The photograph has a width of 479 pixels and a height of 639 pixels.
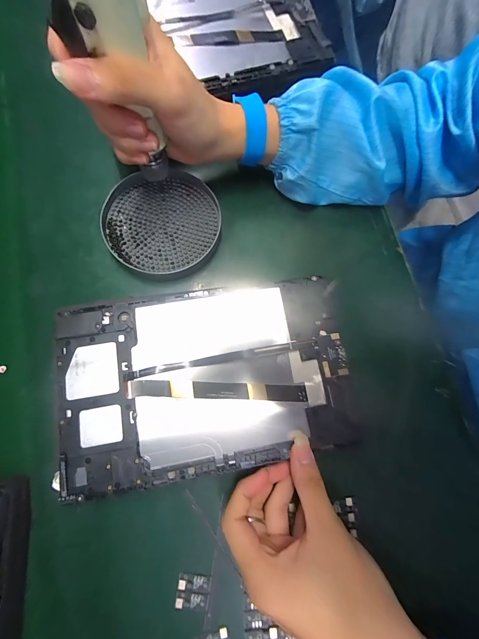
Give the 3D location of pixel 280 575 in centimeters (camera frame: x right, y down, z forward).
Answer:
(2.7, 16.8, 17.9)

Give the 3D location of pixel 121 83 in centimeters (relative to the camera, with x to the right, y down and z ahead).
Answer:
(-7.1, -14.1, 16.4)

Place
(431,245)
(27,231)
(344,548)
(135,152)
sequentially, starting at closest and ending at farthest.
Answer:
(344,548)
(135,152)
(27,231)
(431,245)

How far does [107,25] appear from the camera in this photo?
153mm

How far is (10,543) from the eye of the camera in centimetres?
20.7

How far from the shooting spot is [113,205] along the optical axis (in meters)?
0.28

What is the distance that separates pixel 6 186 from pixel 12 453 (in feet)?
0.88

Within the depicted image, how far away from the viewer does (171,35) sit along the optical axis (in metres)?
0.28

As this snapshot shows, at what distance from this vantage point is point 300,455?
0.22 m

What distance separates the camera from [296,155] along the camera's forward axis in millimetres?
259

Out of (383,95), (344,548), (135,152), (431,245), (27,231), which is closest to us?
(344,548)

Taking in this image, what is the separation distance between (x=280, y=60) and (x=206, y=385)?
1.086 ft

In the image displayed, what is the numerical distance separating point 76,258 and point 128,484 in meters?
0.21

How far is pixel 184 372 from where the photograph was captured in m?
0.23

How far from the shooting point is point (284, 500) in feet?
0.74

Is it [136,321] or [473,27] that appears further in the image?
[473,27]

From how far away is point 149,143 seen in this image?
208 millimetres

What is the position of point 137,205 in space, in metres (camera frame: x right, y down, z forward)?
(-0.106, -0.119, 0.284)

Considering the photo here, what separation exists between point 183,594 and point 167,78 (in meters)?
0.38

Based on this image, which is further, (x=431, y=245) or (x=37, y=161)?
(x=431, y=245)

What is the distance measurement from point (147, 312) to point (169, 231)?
0.301 feet

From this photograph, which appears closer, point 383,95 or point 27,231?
point 383,95

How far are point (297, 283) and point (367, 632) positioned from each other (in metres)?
0.24
